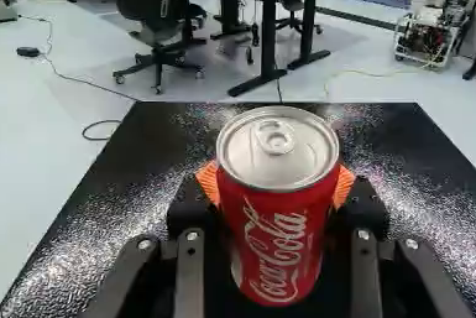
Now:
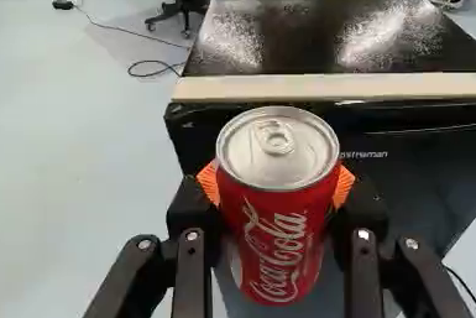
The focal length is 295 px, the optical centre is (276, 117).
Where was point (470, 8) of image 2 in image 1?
[453, 67]
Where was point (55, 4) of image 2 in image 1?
[19, 51]
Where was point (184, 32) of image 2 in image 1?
[155, 88]
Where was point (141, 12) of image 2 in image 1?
[112, 63]
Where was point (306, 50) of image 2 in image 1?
hidden
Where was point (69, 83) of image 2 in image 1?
[11, 148]
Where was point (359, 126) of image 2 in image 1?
out of view
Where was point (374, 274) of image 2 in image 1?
on the gripper
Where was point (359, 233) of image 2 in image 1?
on the gripper
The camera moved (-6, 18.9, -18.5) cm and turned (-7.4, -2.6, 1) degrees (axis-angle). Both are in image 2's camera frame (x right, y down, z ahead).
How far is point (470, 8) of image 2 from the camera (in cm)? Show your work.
In image 1: (453, 67)
Lens distortion: small
Corrected for the turn = (453, 67) rotated by (7.4, 2.6, -1) degrees = (477, 21)
Disparity in y = 21 - 8 = 13 px
Pixels from centre = 21 - 117 = -96 px
Depth = (focal length * move down - pixels from centre * move ahead) / disparity = (295 * 18.9 - (-96) * (-18.5)) / 13 = (5575.5 - 1776) / 13 = 3799.5 / 13 = 292.3 cm
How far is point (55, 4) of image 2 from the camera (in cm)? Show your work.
In image 1: (19, 51)
Lens distortion: small
Corrected for the turn = (19, 51) rotated by (7.4, 2.6, -1) degrees = (32, 17)
Disparity in x = 32 - 55 = -23 px
Pixels from centre = 32 - 276 = -244 px
Depth = (focal length * move right - pixels from centre * move ahead) / disparity = (295 * (-6) - (-244) * (-18.5)) / (-23) = (-1770 - 4514) / (-23) = -6284 / (-23) = 273.2 cm
